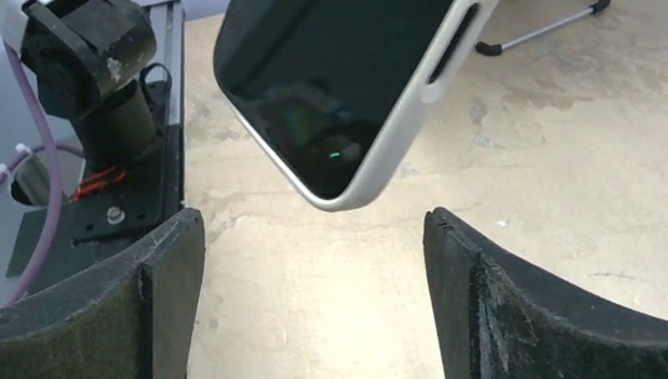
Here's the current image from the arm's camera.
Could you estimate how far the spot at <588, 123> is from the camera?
Around 44.3 cm
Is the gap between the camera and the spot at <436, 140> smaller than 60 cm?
Yes
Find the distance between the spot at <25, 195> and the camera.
Around 44.8 cm
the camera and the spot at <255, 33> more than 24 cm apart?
No
